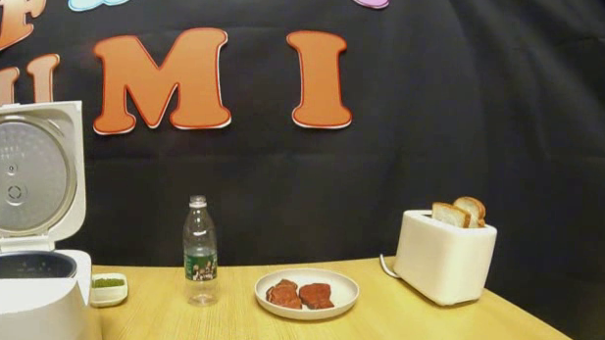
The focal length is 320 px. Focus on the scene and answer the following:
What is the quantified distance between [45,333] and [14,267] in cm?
24.7

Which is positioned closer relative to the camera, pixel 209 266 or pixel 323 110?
pixel 209 266

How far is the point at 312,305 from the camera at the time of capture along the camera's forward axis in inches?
19.93

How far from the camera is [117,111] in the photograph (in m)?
0.69

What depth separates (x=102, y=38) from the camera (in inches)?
26.33

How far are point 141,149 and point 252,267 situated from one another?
445 millimetres

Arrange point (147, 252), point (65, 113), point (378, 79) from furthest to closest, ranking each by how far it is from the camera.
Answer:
point (378, 79) > point (147, 252) > point (65, 113)

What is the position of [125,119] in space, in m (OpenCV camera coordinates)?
(-0.440, -0.162, 0.701)

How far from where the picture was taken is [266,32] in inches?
30.60

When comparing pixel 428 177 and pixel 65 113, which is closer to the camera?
pixel 65 113

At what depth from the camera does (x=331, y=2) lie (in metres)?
0.82

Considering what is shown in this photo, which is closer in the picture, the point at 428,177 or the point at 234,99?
the point at 234,99

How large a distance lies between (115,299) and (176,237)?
0.29 metres

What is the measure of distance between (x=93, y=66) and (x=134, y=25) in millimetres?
172

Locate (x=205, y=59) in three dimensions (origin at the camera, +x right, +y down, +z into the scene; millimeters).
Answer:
(-230, -333, 743)

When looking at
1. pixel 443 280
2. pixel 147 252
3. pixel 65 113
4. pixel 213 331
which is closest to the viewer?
pixel 65 113

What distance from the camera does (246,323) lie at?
0.45 m

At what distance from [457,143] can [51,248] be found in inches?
42.17

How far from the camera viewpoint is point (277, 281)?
0.62 meters

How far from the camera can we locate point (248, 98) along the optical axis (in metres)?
0.77

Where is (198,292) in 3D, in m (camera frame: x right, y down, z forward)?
(-0.180, 0.252, 0.505)

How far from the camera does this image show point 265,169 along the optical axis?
792 mm

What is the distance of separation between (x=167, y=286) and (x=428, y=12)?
1.22 meters
